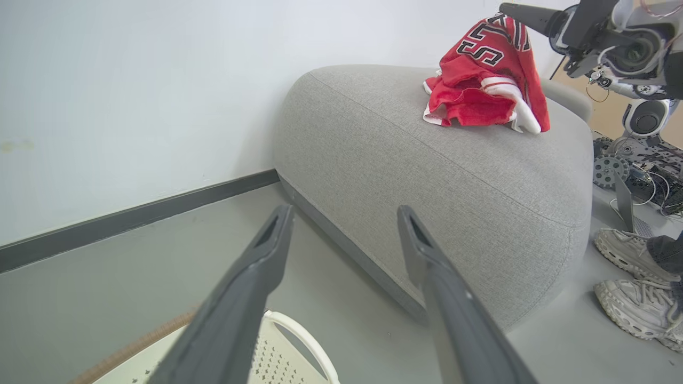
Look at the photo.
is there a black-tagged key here No.
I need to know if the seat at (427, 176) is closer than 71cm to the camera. Yes.
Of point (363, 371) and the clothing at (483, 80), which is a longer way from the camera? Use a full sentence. Comparing point (363, 371) with the clothing at (483, 80), the object at greater depth is point (363, 371).
